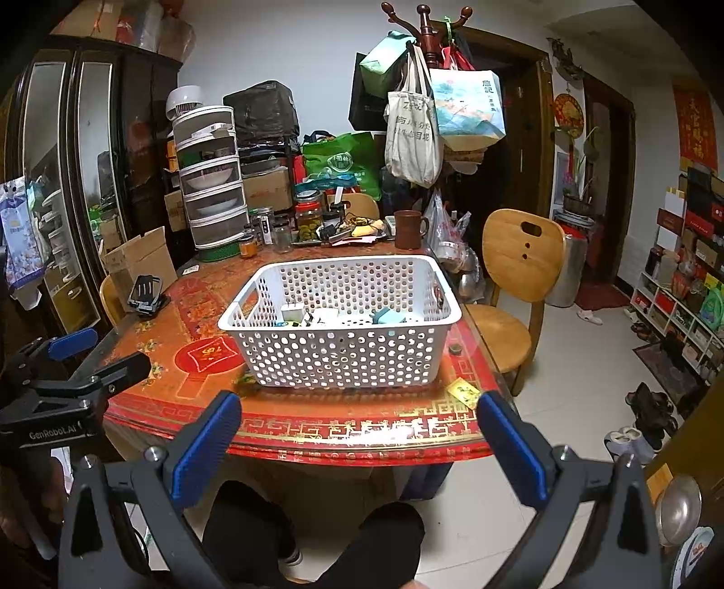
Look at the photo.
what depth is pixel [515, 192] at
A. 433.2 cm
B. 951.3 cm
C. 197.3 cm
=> C.
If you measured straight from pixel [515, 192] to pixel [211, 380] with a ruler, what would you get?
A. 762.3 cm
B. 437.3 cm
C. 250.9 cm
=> C.
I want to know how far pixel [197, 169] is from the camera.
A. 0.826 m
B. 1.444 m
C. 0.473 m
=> A.
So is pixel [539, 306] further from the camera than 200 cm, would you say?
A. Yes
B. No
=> B.
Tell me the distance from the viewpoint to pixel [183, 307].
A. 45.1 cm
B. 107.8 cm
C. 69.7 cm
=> C.
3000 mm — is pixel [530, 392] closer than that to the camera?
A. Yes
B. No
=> A.
